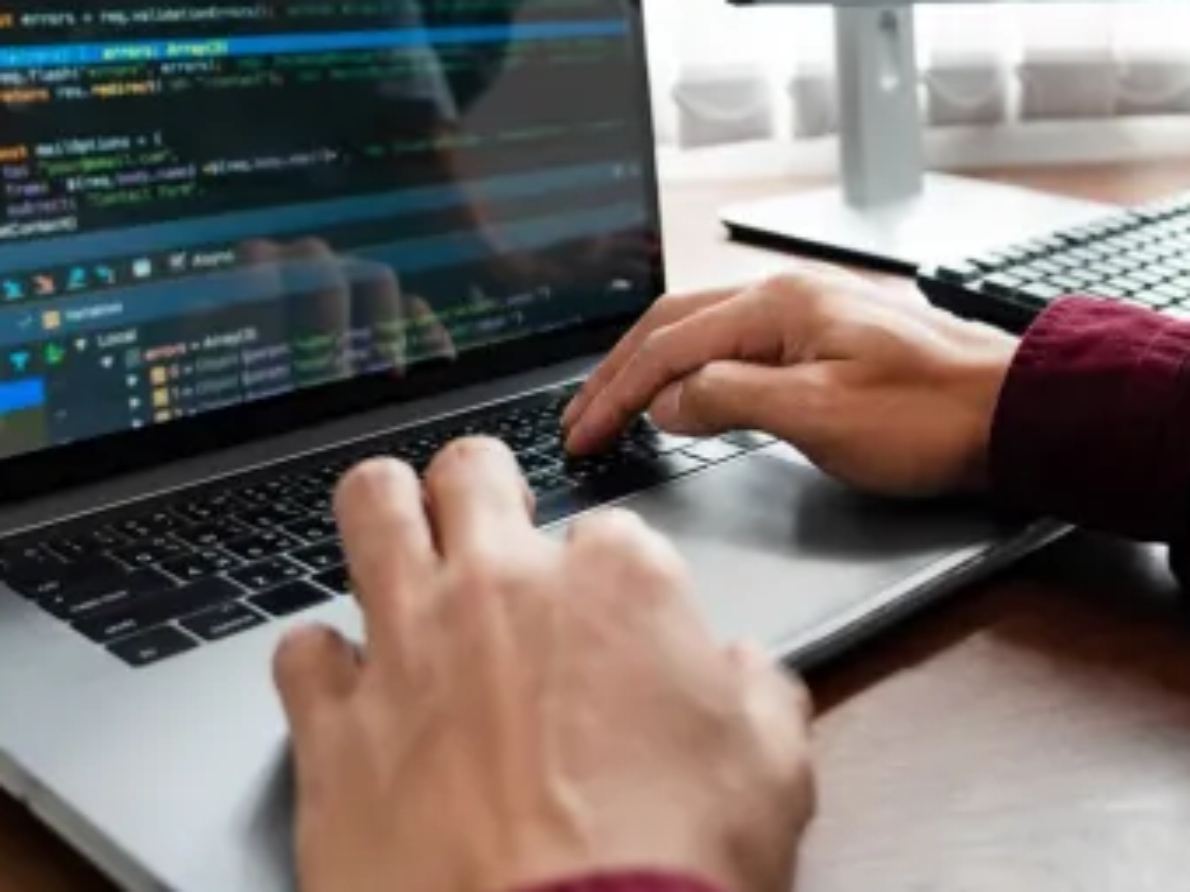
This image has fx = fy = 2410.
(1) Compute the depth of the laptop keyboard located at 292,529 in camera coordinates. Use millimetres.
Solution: 743 mm.
